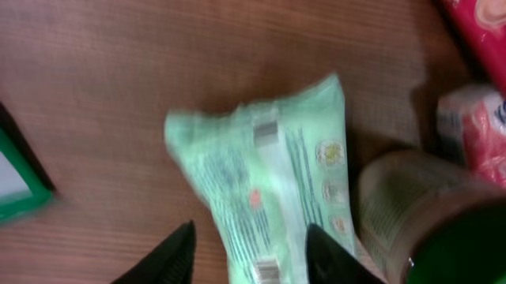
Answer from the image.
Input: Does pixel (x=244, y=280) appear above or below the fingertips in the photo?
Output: Pixel (x=244, y=280) appears below the fingertips in the photo.
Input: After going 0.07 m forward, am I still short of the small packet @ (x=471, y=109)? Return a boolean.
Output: false
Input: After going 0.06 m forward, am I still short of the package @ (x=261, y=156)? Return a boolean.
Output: false
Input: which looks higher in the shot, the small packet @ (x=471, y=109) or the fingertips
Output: The small packet @ (x=471, y=109) is higher in the shot.
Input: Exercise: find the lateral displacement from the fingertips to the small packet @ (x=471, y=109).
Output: 112 mm right to line up with the small packet @ (x=471, y=109).
